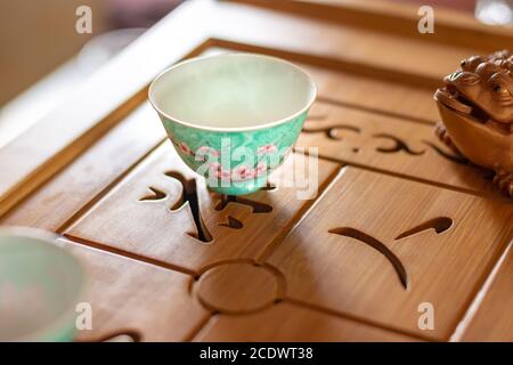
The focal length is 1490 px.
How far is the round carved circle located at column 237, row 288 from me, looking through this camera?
The round carved circle located at column 237, row 288 appears at a camera distance of 52 cm.

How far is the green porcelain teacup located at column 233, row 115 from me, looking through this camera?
The green porcelain teacup located at column 233, row 115 appears at a camera distance of 60 cm.

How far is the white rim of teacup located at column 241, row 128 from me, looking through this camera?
The white rim of teacup located at column 241, row 128 appears at a camera distance of 54 cm.

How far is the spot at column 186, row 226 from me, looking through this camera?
The spot at column 186, row 226 appears at a camera distance of 55 cm.

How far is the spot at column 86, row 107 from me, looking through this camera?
The spot at column 86, row 107 appears at a camera distance of 62 cm.

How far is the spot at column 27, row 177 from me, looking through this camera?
The spot at column 27, row 177 appears at a camera distance of 57 cm.

